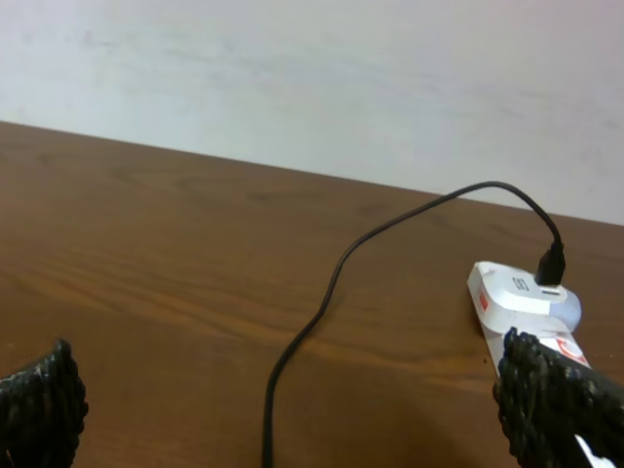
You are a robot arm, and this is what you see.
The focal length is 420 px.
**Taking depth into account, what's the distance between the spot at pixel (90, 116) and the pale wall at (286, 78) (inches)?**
12.4

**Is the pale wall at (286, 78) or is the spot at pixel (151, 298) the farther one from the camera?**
pale wall at (286, 78)

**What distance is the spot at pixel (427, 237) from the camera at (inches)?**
19.3

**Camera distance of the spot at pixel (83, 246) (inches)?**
15.9

